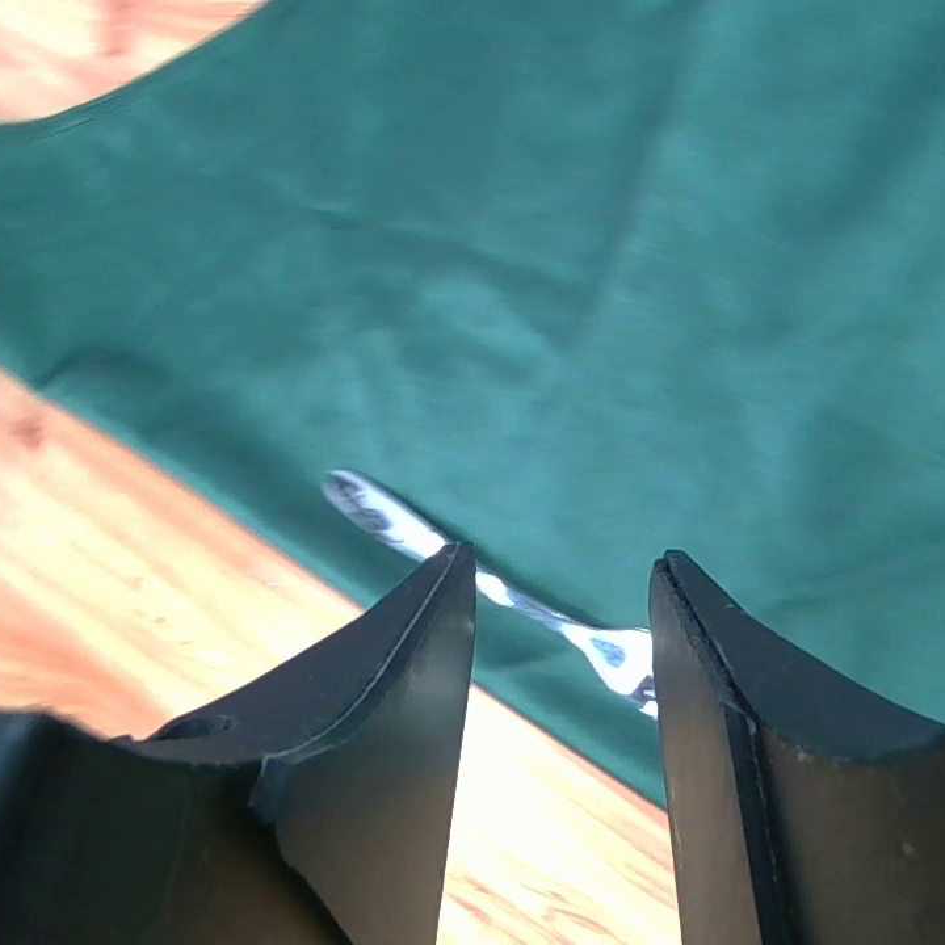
Test item: indicate whether the slim silver utensil near 616,647 is located left or right of the gripper. Answer: right
Is the gripper lined up with the cloth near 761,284 to within 0.027 m? Return a boolean. Answer: False
How far off is the slim silver utensil near 616,647 from whoever took this picture? Report lengths in metres. Answer: 0.254
Estimate how much forward motion is left before the fingertips draw even with the cloth. Report lengths in metres. Answer: 0.110
